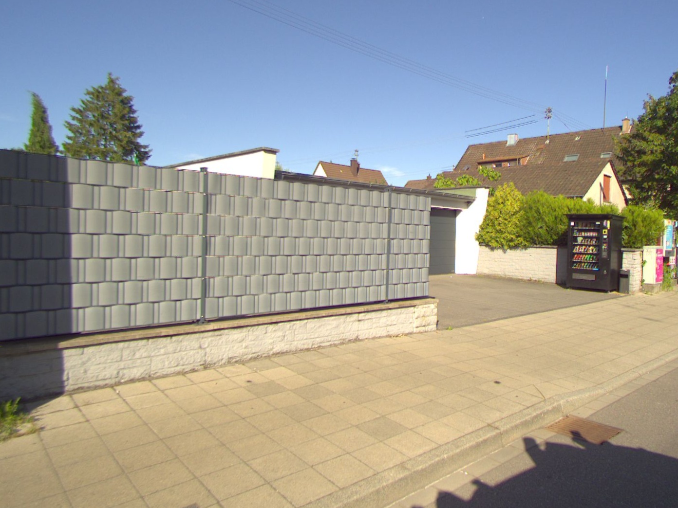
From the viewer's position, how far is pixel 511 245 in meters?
15.0

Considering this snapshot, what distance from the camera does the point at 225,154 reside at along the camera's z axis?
35.8ft

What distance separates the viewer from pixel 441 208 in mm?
15411

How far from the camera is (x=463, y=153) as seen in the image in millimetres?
47898

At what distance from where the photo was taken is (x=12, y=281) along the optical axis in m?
3.98

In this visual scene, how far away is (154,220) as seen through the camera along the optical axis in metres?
4.58

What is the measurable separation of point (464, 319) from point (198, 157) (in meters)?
7.50

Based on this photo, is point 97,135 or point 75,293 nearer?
point 75,293

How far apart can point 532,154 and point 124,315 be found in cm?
4266

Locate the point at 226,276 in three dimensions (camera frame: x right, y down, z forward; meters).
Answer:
(-1.13, 0.22, 5.04)

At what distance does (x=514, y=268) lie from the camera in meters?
15.0

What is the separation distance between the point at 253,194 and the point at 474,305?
17.8 feet

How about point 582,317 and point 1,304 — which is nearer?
point 1,304

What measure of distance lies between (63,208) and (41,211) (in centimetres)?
15

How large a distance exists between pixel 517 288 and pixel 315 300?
7872 millimetres

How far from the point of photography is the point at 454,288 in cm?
1155

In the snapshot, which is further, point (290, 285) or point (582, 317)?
point (582, 317)

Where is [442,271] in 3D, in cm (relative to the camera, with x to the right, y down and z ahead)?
(344, 55, 1570)

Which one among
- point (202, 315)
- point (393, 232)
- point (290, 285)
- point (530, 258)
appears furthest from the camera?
point (530, 258)

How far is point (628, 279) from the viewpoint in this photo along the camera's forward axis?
469 inches

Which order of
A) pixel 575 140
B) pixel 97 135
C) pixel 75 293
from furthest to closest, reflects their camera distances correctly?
pixel 97 135 > pixel 575 140 > pixel 75 293

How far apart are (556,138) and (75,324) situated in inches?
1762

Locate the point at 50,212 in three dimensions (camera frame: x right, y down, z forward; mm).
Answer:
(-2303, -326, 4106)
